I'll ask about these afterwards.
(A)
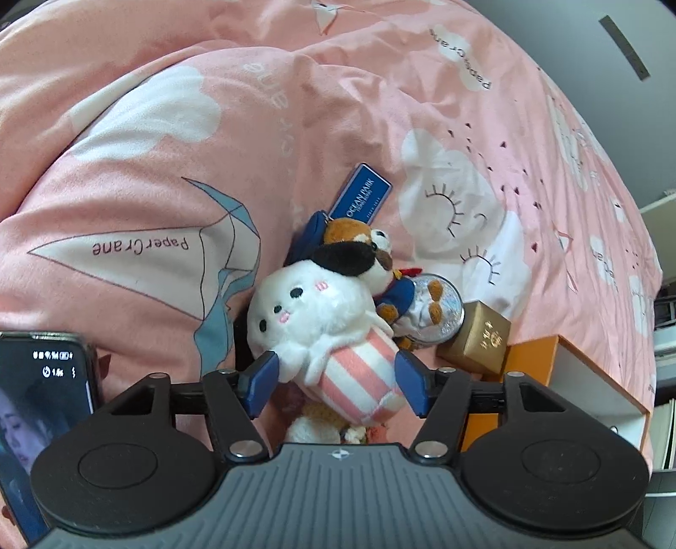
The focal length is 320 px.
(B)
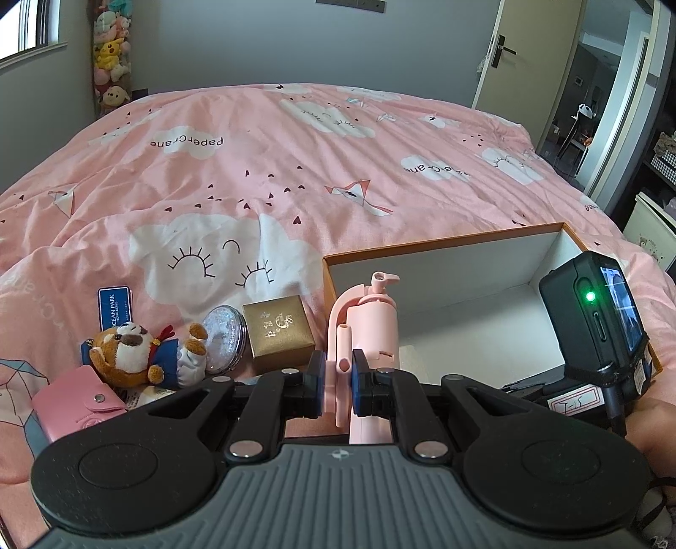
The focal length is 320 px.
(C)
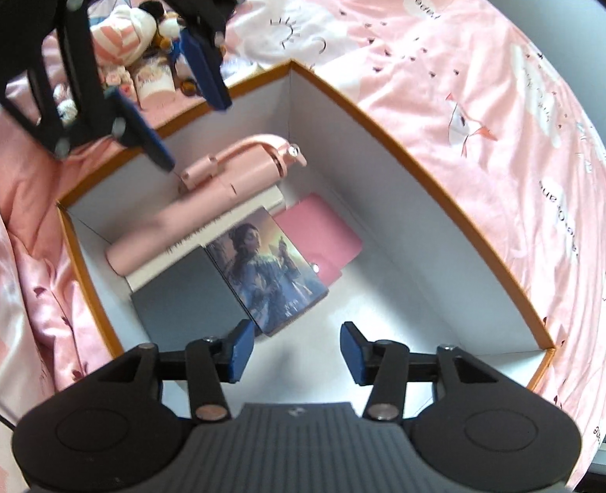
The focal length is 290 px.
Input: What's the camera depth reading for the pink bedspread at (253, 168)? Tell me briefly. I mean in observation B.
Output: Looks like 51.8cm.
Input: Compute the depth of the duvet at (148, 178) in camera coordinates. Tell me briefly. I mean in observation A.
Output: 12.1cm or so.
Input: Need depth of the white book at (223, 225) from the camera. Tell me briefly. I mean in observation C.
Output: Close to 23.8cm.
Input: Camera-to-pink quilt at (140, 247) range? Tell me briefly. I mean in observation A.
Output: Close to 11.6cm.
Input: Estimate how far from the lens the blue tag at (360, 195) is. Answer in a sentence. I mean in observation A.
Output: It's roughly 26.7cm from the lens.
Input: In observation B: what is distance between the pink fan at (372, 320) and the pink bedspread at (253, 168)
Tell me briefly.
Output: Somewhere around 43.3cm.
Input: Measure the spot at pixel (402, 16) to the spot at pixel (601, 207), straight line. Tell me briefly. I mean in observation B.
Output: approx 180.9cm
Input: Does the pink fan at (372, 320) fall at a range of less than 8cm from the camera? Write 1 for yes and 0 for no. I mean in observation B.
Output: 0
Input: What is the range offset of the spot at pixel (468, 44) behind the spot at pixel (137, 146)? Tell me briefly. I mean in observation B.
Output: Roughly 100.9cm.
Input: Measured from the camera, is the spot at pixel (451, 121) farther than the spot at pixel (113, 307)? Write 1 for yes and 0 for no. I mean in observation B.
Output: 1
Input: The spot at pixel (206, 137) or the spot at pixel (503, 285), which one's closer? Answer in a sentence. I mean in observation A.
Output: The spot at pixel (206, 137) is closest.
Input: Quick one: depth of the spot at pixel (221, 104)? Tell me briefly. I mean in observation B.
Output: About 65.4cm from the camera.
